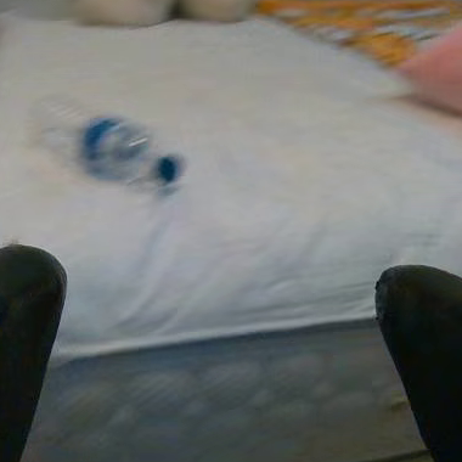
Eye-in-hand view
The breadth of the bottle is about 7 cm.
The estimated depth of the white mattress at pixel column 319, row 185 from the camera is 56 cm.
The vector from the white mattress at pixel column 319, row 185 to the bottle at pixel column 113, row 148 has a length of 23 cm.
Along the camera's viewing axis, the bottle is 52 cm out.
